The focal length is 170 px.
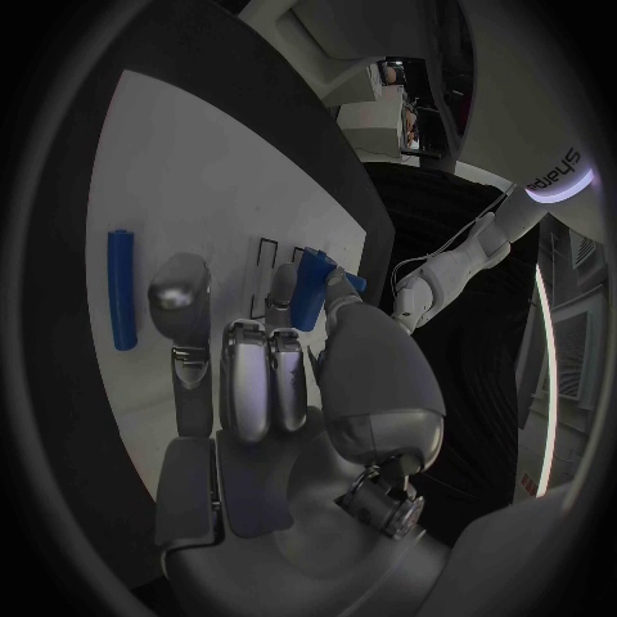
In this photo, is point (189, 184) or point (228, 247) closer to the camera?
point (189, 184)

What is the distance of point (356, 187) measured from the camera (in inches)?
10.22

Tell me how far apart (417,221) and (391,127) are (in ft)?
2.007

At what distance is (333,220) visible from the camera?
0.733 feet

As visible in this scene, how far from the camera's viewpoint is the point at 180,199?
0.081 metres

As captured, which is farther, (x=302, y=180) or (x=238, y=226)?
(x=302, y=180)

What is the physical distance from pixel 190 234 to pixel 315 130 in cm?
15.8

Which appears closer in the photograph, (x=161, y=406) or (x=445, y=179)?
(x=161, y=406)

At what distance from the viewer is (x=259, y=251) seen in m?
0.129

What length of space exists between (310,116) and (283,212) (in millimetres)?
97

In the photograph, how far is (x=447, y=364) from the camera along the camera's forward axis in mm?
724

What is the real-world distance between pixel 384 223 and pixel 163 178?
53.5cm

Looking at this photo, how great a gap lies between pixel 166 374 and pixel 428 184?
165.3 centimetres

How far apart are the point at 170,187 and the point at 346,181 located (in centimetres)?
23.2

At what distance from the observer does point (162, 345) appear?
0.093 metres

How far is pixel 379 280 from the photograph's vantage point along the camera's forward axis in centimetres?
57.0

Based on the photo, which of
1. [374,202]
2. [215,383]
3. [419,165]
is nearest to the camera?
[215,383]

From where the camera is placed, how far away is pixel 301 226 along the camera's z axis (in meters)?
0.176

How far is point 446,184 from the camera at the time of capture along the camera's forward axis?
37.02 inches

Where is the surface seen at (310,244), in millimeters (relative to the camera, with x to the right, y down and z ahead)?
(7, -59, 196)

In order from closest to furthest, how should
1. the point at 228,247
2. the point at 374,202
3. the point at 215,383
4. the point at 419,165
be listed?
the point at 228,247, the point at 215,383, the point at 374,202, the point at 419,165

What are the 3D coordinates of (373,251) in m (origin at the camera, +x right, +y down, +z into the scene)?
(0.179, -0.118, 0.418)

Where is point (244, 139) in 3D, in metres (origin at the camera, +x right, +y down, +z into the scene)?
(-0.044, -0.100, 0.100)
